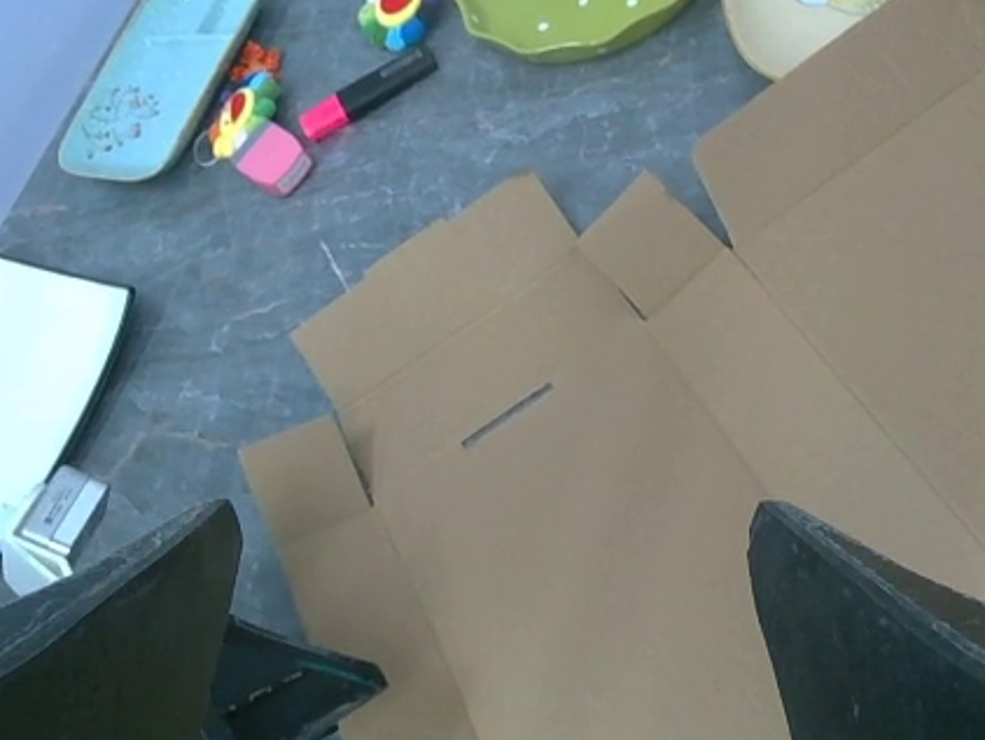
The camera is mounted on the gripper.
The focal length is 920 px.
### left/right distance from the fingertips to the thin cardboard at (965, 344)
21.9 centimeters to the right

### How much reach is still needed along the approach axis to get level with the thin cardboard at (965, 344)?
20.8 centimeters

